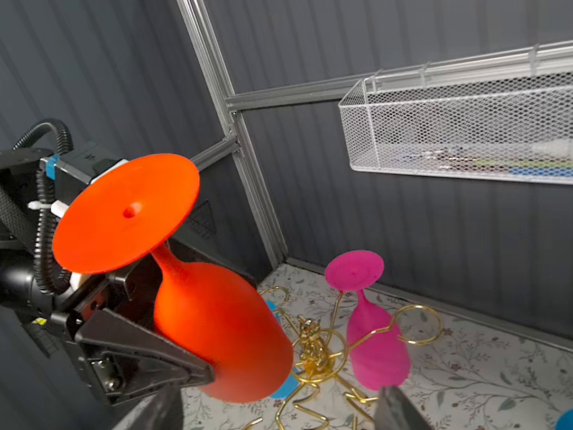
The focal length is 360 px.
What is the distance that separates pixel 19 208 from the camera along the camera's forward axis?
0.821 feet

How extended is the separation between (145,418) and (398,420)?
57mm

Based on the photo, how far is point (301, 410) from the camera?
0.63 m

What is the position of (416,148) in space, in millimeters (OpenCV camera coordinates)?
(192, -93, 526)

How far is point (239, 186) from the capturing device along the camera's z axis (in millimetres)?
1003

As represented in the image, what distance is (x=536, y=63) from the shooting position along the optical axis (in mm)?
453

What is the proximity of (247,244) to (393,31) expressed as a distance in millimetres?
666

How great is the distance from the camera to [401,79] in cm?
58.3

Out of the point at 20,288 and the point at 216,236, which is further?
the point at 216,236

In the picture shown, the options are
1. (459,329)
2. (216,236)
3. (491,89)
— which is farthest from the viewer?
(216,236)

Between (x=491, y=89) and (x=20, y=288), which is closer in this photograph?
(x=20, y=288)

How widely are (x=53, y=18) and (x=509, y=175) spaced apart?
79.3 centimetres

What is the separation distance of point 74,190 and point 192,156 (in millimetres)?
704

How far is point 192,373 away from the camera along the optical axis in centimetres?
22.0

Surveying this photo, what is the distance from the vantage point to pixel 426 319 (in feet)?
2.45

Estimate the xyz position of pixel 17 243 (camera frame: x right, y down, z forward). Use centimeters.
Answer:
(-19.6, 1.9, 25.5)

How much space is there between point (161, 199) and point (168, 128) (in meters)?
0.72

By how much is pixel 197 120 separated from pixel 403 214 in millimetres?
535

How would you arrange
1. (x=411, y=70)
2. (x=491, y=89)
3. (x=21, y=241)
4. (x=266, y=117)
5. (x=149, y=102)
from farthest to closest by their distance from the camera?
(x=266, y=117) → (x=149, y=102) → (x=411, y=70) → (x=491, y=89) → (x=21, y=241)

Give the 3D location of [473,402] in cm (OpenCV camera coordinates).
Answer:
(30.2, 28.3, 58.9)

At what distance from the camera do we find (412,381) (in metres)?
0.65

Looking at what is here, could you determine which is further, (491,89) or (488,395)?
(488,395)

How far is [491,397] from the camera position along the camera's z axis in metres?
0.59
